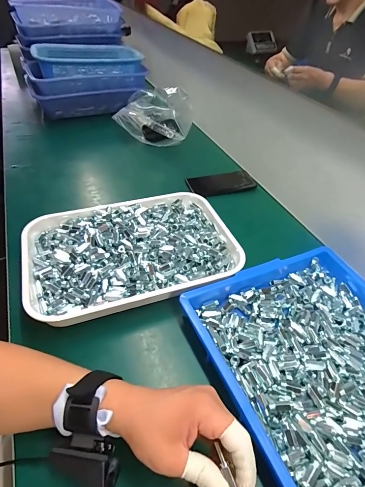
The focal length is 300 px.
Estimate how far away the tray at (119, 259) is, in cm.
53.0
